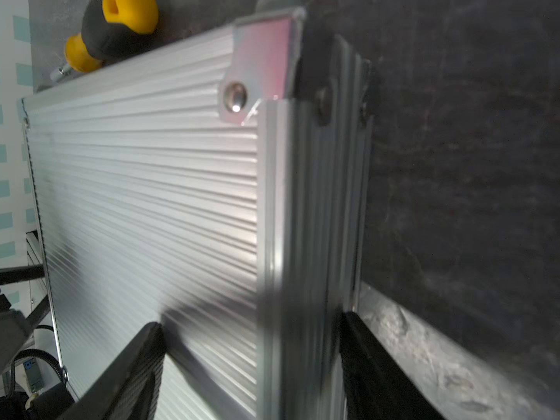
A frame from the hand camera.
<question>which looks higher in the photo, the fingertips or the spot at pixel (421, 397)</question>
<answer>the fingertips</answer>
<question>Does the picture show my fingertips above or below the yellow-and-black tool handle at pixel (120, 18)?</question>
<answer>below</answer>
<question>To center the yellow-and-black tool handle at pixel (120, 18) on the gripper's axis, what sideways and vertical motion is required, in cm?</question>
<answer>left: 7.5 cm; up: 10.5 cm</answer>
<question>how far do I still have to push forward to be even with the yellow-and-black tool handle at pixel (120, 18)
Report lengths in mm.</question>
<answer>116 mm</answer>
